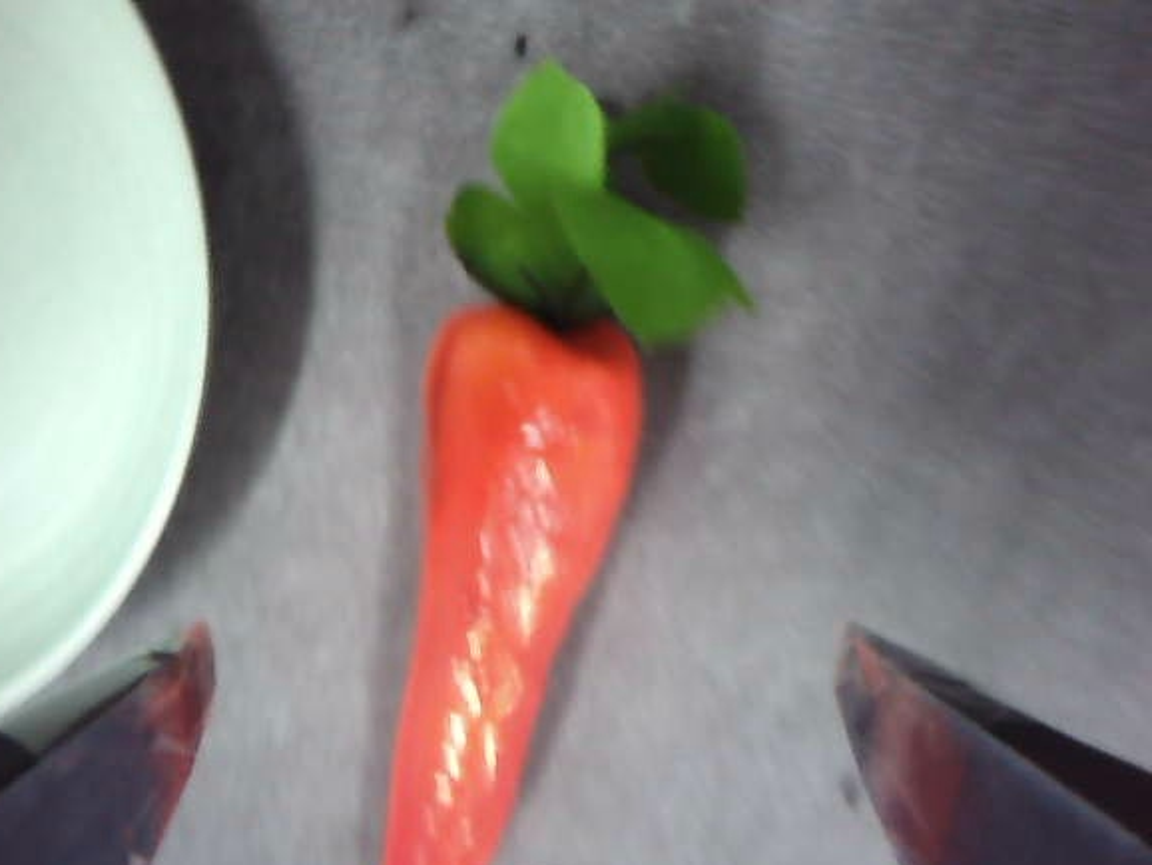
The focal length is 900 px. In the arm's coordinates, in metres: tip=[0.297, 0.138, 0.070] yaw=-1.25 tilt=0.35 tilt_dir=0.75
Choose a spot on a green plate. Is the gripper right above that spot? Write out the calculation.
Green plate: at (16, 359)
Spot straight below the gripper: (556, 604)
Error right in the image ≈ -0.130 m
Error up in the image ≈ 0.046 m
Image right, in the arm's axes = (cos(yaw), sin(yaw)) = (cos(-1.25), sin(-1.25)) = (0.315, -0.949)
Image up, in the arm's axes = (-sin(yaw), cos(yaw)) = (0.949, 0.315)
Move = error right × image right + error up × image up = -0.130 × (0.315, -0.949) + 0.046 × (0.949, 0.315) = (0.003, 0.138) m
New position = tip + move = (0.297, 0.138) + (0.003, 0.138) = (0.300, 0.276) m
Distance to move = √(0.003² + 0.138²) = 0.138 m
Lined up (within 0.02 m)? 0.138 ≥ 0.02, so no
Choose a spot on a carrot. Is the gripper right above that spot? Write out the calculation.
Carrot: at (515, 537)
Spot straight below the gripper: (556, 604)
Error right in the image ≈ -0.007 m
Error up in the image ≈ 0.013 m
Image right, in the arm's axes = (cos(yaw), sin(yaw)) = (cos(-1.25), sin(-1.25)) = (0.315, -0.949)
Image up, in the arm's axes = (-sin(yaw), cos(yaw)) = (0.949, 0.315)
Move = error right × image right + error up × image up = -0.007 × (0.315, -0.949) + 0.013 × (0.949, 0.315) = (0.010, 0.011) m
New position = tip + move = (0.297, 0.138) + (0.010, 0.011) = (0.307, 0.149) m
Distance to move = √(0.010² + 0.011²) = 0.015 m
Lined up (within 0.02 m)? 0.015 < 0.02, so yes
